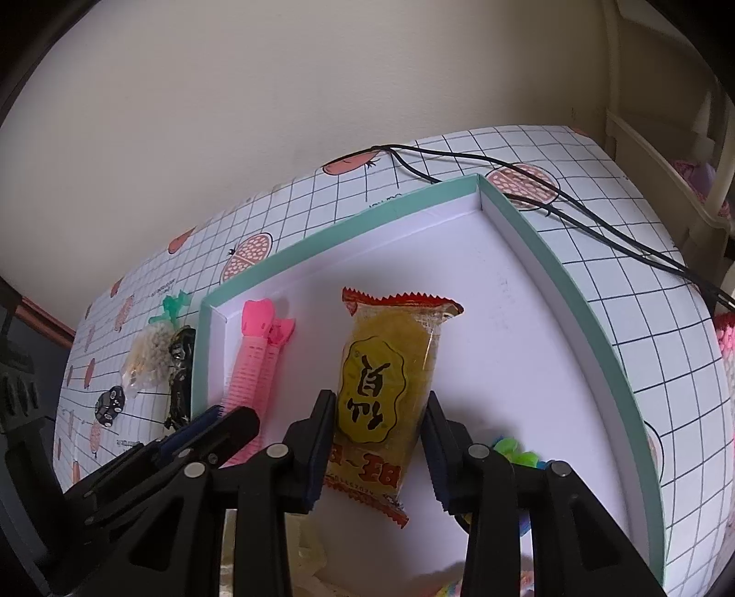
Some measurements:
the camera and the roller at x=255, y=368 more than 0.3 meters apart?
no
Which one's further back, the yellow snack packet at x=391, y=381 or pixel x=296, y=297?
pixel x=296, y=297
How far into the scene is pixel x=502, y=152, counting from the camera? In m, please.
about 0.207 meters
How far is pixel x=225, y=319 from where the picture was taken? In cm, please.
about 21.4 centimeters
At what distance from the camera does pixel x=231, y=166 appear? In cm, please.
about 31.8 centimeters
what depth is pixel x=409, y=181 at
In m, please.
about 0.225 meters
